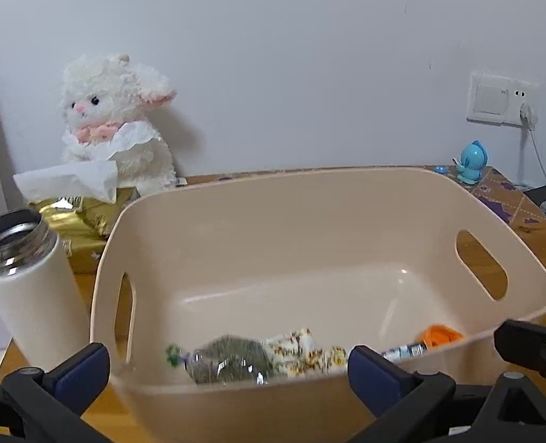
between the spot at [306, 376] and the spot at [430, 419] which is further from camera Answer: That's the spot at [306, 376].
Locate an open white flask with one point. Don't guess: give "None" if it isn't shown. Answer: [29, 285]
Is there a floral cloth scrunchie in view? Answer: yes
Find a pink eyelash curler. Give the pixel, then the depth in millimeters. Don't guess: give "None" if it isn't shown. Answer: None
What distance is the plush lamb from the camera at? No need to be exact. Don't guess: give "None" if it isn't shown. Answer: Approximately 442 mm.
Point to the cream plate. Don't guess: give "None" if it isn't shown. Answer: None
How far does the spot at [430, 80] sit from the spot at [70, 153]? No need to be exact. Answer: That's roughly 544 mm.
Find the grey-green pouch. Give the pixel, then the depth in millimeters. Don't guess: give "None" if it isn't shown. Answer: [230, 367], 270 mm
